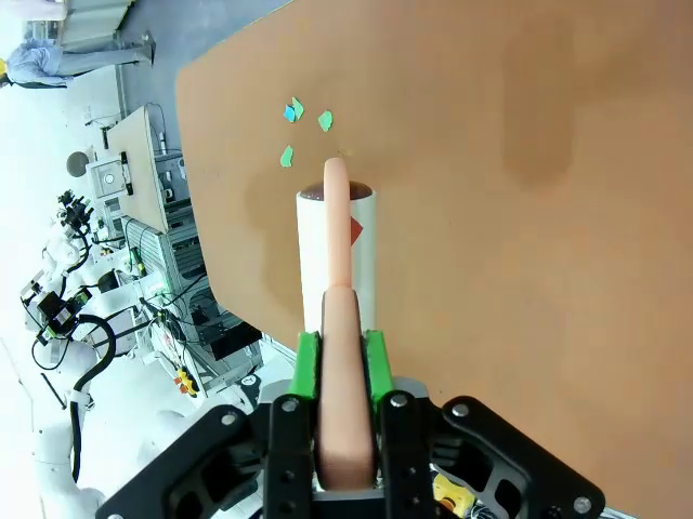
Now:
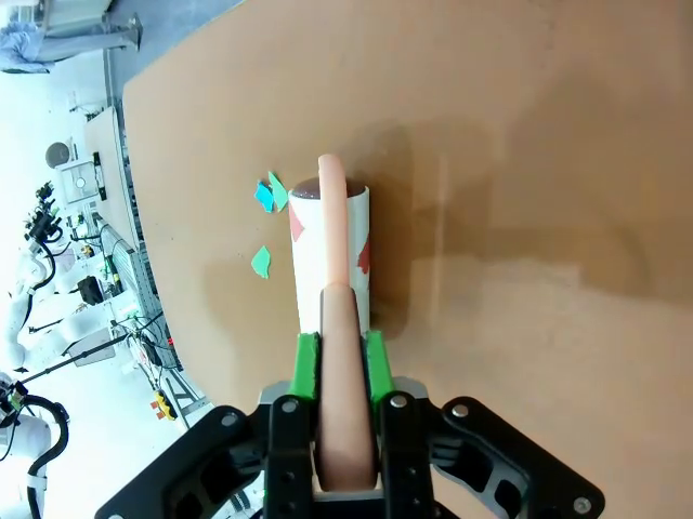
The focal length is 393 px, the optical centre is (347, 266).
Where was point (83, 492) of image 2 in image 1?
[103, 483]
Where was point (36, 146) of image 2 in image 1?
[56, 157]
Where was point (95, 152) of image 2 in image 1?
[123, 152]
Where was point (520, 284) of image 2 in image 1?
[409, 115]
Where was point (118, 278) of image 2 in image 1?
[143, 267]
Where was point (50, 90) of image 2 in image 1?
[66, 104]
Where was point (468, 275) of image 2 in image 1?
[389, 119]
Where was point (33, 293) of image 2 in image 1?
[66, 275]
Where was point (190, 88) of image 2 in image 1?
[239, 64]
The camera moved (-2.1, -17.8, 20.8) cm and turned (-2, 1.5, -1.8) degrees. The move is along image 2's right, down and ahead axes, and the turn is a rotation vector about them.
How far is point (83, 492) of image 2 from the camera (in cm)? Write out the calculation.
In image 1: (103, 483)
Lens distortion: too large to triangulate
Depth ≈ 232.1 cm
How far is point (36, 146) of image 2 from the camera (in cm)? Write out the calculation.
In image 1: (56, 157)
Lens distortion: too large to triangulate
Depth ≈ 347.1 cm
